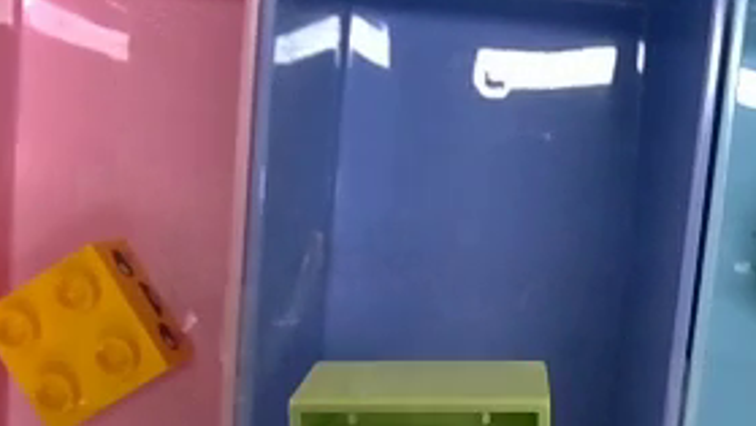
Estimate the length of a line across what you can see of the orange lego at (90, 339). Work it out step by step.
Actual size ≈ 3.2 cm
Edges: (47, 270), (126, 396)
Size in the image = sqrt((126 - 47)^2 + (396 - 270)^2) = 149 px
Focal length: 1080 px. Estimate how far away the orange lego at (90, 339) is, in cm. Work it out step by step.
Depth = focal length * actual size / size in the image = 1080 * 3.2 / 149 = 23.2 cm
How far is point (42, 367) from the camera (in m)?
0.231
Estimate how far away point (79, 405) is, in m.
0.232
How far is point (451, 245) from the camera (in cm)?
24.4
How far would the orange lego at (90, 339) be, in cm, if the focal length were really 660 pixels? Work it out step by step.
Depth = focal length * actual size / size in the image = 660 * 3.2 / 149 = 14.2 cm
